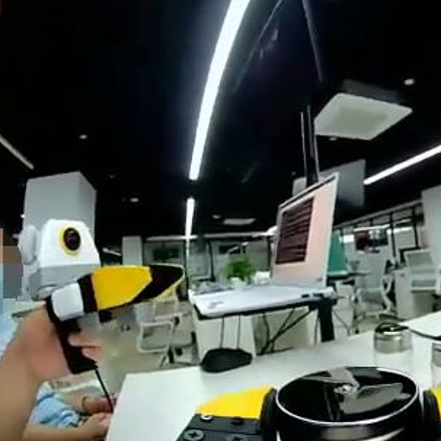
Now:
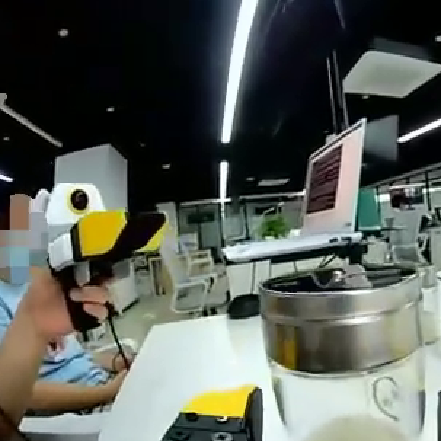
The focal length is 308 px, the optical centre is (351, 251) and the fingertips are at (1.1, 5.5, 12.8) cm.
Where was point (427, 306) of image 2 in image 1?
[403, 368]
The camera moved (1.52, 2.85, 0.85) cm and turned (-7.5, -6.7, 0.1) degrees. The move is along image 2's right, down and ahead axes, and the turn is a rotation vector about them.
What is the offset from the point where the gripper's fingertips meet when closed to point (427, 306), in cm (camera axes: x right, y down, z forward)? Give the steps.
Match in image 1: (403, 368)
Lens distortion: too large to triangulate
Depth by eye ≈ 32.7 cm
Right of the camera ≈ 8.3 cm
Down from the camera ≈ 6.0 cm
From the fingertips = (right, down, depth) − fingertips = (8.3, 6.0, 32.7) − (1.1, 5.5, 12.8) = (7.2, 0.5, 19.9) cm
Would the fingertips close on that exact spot? no
